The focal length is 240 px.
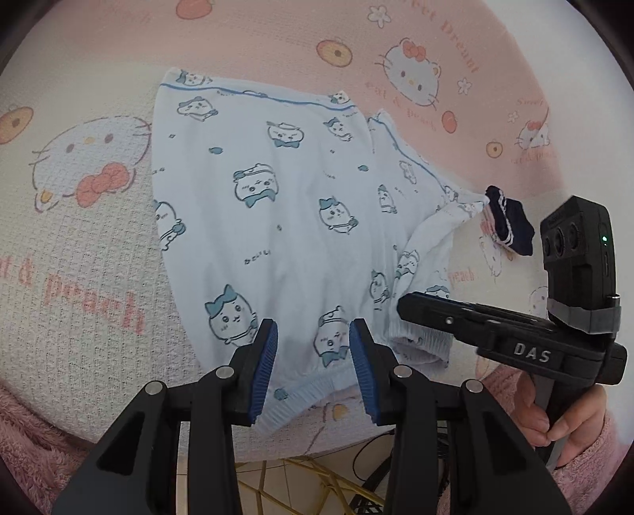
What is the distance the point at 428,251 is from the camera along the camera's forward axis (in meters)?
0.24

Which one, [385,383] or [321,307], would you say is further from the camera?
[321,307]

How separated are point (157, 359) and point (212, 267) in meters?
0.07

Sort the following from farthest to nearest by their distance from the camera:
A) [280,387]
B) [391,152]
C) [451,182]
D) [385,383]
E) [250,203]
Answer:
[451,182], [391,152], [250,203], [280,387], [385,383]

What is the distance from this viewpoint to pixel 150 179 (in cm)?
14.1

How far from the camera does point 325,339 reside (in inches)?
6.19

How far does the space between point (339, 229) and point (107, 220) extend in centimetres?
17.6

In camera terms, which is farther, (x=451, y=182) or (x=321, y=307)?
(x=451, y=182)

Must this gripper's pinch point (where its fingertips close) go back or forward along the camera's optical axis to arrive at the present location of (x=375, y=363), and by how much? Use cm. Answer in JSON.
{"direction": "back", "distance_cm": 4.5}

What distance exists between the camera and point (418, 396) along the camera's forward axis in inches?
2.51

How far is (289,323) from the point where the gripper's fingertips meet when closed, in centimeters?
2.6

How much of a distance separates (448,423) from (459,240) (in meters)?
0.30

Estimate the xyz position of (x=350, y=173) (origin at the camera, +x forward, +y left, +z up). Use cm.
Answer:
(23.2, -3.7, 8.9)

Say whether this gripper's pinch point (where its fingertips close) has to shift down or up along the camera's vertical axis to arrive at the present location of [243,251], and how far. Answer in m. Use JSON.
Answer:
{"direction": "up", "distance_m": 0.041}

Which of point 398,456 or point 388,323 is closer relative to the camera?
point 398,456

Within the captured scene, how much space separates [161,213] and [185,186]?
0.091 ft

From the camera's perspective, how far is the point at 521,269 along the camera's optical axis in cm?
44.2

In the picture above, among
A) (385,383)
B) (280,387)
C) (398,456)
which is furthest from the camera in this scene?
(280,387)

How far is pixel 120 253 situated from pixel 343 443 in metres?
0.20

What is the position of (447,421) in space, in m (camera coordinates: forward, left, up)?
(0.063, -0.047, -0.056)

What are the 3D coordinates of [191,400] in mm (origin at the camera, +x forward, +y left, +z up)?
(67, 42, -48)

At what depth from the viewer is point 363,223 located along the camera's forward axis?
8.40 inches

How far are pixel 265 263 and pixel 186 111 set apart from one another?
0.16 meters

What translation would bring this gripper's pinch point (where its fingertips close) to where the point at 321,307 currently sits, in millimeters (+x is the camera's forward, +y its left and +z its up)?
(32, -6, 4)

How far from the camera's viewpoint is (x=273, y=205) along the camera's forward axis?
0.575 feet

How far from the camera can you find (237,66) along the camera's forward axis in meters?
0.23

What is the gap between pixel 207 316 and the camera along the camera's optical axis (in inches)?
5.14
